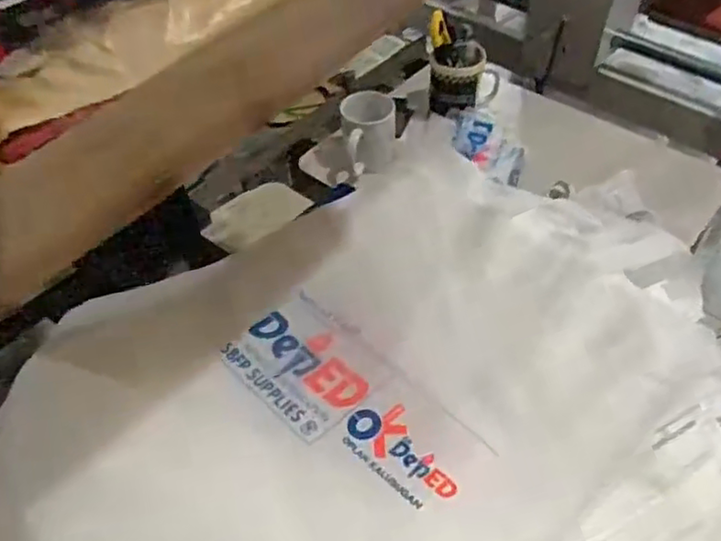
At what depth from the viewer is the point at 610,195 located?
89.6cm

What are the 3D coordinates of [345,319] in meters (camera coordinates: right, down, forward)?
(-0.012, 0.040, 0.525)

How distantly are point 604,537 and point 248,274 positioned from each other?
0.351m

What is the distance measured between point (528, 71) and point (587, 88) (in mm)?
127

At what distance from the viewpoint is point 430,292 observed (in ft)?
1.727

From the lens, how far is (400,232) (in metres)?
0.579

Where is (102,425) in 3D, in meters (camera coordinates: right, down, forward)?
(-0.186, 0.112, 0.458)

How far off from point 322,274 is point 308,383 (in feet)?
0.380

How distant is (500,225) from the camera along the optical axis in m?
0.576

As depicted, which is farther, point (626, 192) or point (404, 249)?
point (626, 192)

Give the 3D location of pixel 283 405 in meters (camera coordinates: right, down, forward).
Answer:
(-0.057, 0.101, 0.473)

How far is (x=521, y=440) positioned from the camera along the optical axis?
44.4cm

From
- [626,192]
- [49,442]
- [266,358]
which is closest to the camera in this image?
[49,442]

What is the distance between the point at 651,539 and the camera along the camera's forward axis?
0.416 metres

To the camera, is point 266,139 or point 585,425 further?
point 266,139

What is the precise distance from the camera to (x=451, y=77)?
0.994 m

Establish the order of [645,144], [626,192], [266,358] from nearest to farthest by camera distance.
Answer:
[266,358]
[626,192]
[645,144]

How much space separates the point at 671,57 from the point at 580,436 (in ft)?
3.152

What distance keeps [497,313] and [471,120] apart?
59.7 centimetres

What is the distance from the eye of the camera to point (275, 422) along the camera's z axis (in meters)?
0.462

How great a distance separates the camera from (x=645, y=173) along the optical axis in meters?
1.034

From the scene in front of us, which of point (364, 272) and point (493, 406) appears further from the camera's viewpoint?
point (364, 272)

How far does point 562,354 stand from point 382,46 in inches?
31.98
